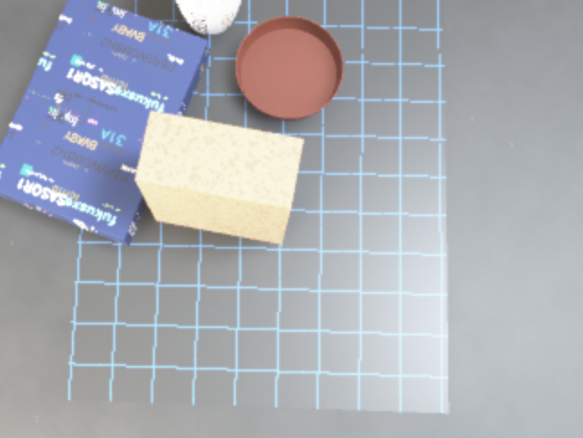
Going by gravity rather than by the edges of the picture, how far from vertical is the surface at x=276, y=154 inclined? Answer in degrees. About 90°.
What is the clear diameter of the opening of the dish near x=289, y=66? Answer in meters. About 0.103m.
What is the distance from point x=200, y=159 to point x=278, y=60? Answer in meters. About 0.220m.
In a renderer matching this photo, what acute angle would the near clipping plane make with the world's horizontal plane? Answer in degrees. About 13°.
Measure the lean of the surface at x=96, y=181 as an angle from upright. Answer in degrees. About 90°.
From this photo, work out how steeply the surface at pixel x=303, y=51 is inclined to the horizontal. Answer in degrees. About 0°.
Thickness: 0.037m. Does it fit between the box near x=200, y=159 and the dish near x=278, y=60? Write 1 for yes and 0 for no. 1
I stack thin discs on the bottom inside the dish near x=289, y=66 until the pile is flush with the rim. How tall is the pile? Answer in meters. About 0.018m.
